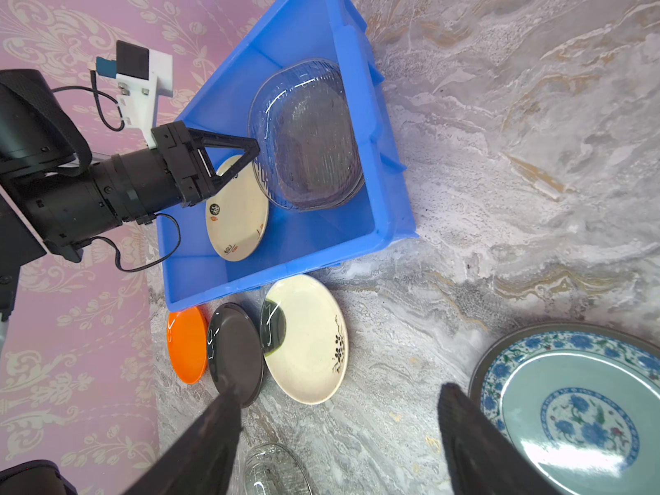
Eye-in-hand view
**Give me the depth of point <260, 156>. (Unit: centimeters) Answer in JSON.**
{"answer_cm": 38.5}

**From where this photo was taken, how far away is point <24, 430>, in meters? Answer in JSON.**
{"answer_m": 0.552}

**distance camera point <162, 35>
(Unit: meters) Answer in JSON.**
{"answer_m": 0.429}

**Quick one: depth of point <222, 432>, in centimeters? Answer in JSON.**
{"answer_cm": 8.5}

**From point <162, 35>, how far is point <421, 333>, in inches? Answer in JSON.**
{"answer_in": 21.4}

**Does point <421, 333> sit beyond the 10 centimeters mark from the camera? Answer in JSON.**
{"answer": true}

